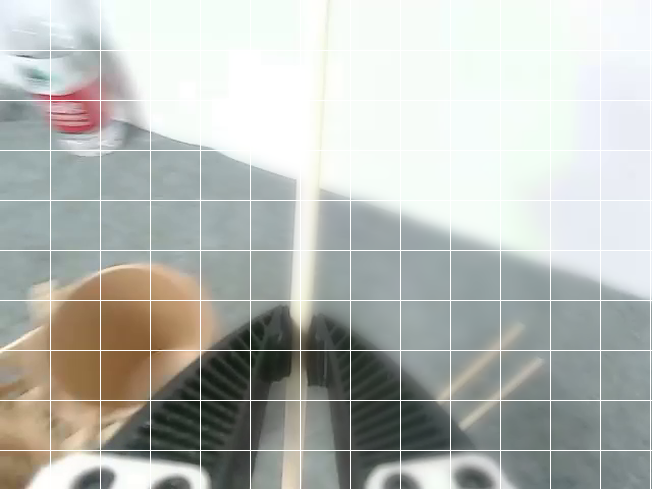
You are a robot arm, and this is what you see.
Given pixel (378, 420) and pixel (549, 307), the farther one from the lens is pixel (549, 307).
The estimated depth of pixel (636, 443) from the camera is 35.7 centimetres.
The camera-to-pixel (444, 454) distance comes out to 8.1 centimetres.
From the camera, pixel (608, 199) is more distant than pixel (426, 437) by 31.1 centimetres.
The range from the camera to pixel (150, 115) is 56.7 centimetres.
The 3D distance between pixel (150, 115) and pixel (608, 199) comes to 50.7 centimetres.
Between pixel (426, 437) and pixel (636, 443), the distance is 36.7 centimetres.
